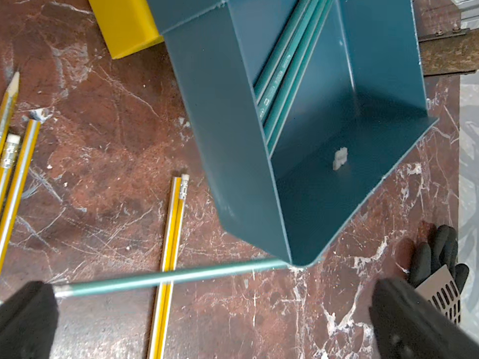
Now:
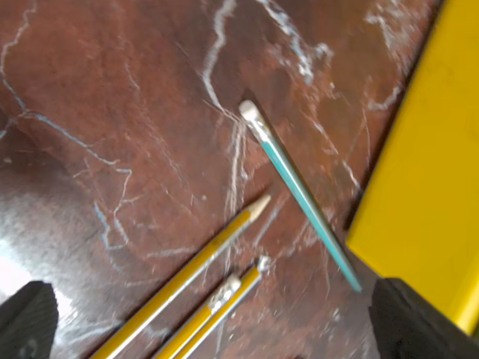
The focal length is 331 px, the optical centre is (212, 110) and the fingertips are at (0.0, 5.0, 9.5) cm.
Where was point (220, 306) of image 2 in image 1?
[11, 163]
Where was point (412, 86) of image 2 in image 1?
out of view
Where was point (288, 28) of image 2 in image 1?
out of view
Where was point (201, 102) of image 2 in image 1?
out of view
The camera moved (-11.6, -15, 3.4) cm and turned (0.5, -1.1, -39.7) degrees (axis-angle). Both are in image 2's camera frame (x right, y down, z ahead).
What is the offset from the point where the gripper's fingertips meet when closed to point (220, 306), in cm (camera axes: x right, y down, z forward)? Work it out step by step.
In image 1: (11, 163)
Lens distortion: small
Corrected for the turn = (11, 163) rotated by (-0.5, 1.1, 39.7) degrees = (31, 28)
Parallax in y = 28 - 306 = -278 px
Pixels from centre = 28 - 110 = -82 px
Depth = (focal length * move down - pixels from centre * move ahead) / parallax = (331 * (-15) - (-82) * 3.4) / (-278) = (-4965 - (-278.8)) / (-278) = -4686.2 / (-278) = 16.9 cm
Right of the camera ≈ 0.4 cm
Down from the camera ≈ 9.4 cm
Offset = (right, down, depth) - fingertips = (0.4, 9.4, 16.9) - (0.0, 5.0, 9.5) = (0.4, 4.4, 7.4) cm
Would the fingertips close on that exact spot? no
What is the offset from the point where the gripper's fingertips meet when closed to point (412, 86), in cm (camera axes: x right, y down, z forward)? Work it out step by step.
In image 1: out of view, so can't triangulate
Depth by eye ≈ 19.4 cm
Right of the camera = (x - centre x) * depth / focal length = (412 - 212) * 19.4 / 331 = 11.7 cm
Down from the camera = (y - centre y) * depth / focal length = (86 - 110) * 19.4 / 331 = -1.4 cm
Offset = (right, down, depth) - fingertips = (11.7, -1.4, 19.4) - (0.0, 5.0, 9.5) = (11.7, -6.4, 9.9) cm
Would the fingertips close on that exact spot? no
